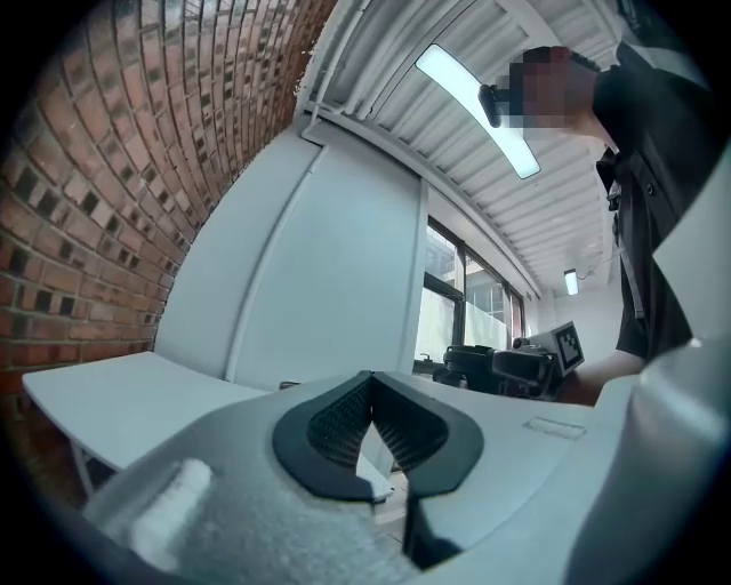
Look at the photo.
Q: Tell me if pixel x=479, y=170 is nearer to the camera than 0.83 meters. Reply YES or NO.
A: NO
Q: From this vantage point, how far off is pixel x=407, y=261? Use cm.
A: approx. 123.5 centimeters
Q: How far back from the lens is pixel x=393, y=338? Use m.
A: approx. 1.052 meters
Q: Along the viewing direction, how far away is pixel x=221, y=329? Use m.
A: approx. 0.628 meters
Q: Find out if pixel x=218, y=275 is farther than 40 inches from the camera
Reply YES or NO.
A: NO
